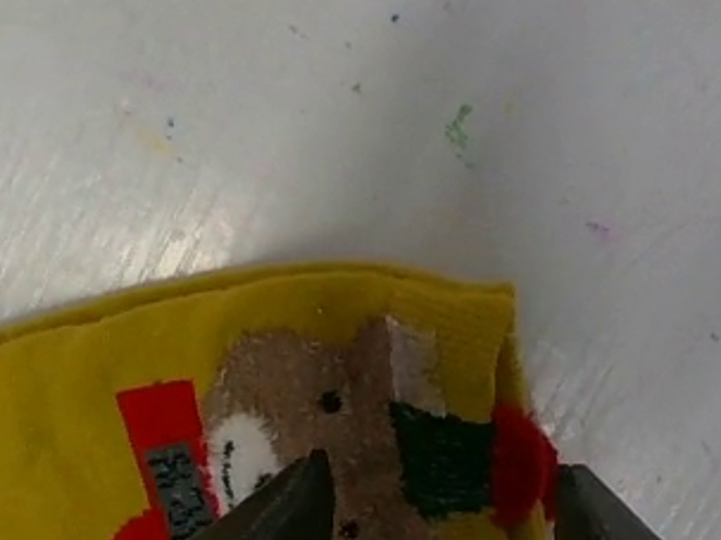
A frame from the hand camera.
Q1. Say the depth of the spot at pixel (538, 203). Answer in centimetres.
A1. about 16.2 cm

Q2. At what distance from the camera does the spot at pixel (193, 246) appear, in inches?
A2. about 6.5 in

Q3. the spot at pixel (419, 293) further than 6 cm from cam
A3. yes

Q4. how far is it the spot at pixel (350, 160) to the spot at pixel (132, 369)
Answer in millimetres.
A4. about 50 mm

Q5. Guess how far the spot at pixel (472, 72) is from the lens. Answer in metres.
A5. about 0.161 m

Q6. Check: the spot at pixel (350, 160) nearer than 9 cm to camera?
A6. no

